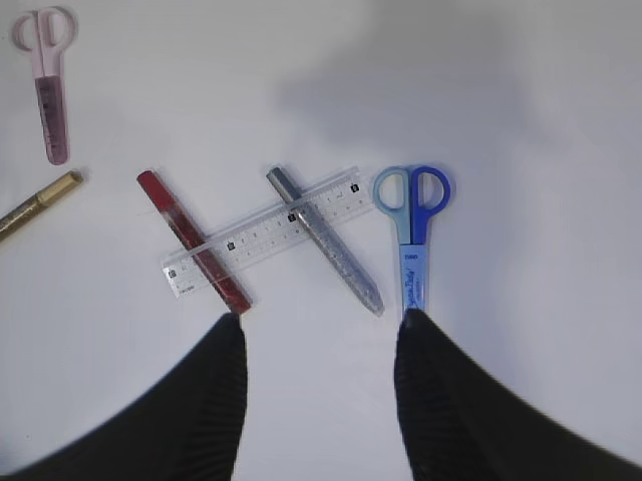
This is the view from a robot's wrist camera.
- Estimate how far the red glue at [192, 239] lies from the ruler at [263, 233] in the physical scene. In metres, please. Format: JSON
- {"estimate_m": 0.057}
- Estimate how far the spot at [103, 445] lies from the spot at [507, 182] in the physical scene. In metres, please. Format: JSON
- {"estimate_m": 0.323}
- Estimate how far the spot at [610, 417] lies from the spot at [101, 222] in the physical scene. In metres, please. Format: JSON
- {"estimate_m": 0.399}
- Estimate how far the spot at [464, 434] lies from the spot at [606, 70] in the physical scene. In metres, please. Format: JSON
- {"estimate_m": 0.337}
- Please tell me the depth of the red glue at [192, 239] as seen from the camera. In metres, please. Format: JSON
- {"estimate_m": 0.369}
- Would the ruler at [263, 233] be farther from the viewpoint than the spot at [464, 434]? Format: JSON
- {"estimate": true}
- How far away does the spot at [10, 276] sit from the point where this was shot, in metres? Format: JSON
- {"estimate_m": 0.408}
- Is distance camera to the spot at [610, 417] smaller than 0.2 m? Format: JSON
- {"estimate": false}
